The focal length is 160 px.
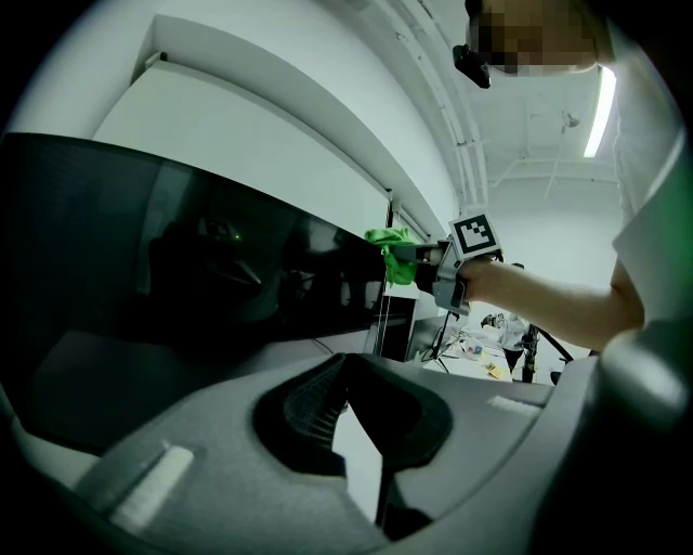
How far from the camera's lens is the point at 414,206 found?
3.614 feet

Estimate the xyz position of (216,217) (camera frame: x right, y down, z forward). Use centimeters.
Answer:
(-12.1, -5.3, 12.4)

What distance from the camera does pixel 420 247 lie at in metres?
0.27

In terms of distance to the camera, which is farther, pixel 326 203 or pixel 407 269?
pixel 326 203

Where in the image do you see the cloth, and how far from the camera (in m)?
(400, 269), 0.316 m

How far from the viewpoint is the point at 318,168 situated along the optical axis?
1.942 ft

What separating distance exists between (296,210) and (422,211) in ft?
4.07

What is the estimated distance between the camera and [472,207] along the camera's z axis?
226.7cm

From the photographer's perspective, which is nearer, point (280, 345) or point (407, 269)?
point (280, 345)

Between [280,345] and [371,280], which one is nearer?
[280,345]

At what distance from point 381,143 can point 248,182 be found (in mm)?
586

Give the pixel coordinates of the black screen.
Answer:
(161, 259)

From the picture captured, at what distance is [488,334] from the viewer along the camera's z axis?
151.7 cm

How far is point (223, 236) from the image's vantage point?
132mm

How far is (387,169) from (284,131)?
547 mm

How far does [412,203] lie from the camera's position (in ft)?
3.48

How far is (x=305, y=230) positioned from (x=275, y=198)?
5.1 cm

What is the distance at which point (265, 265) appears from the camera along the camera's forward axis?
0.17m

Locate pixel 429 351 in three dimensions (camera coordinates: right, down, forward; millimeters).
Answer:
(569, 530, 986)
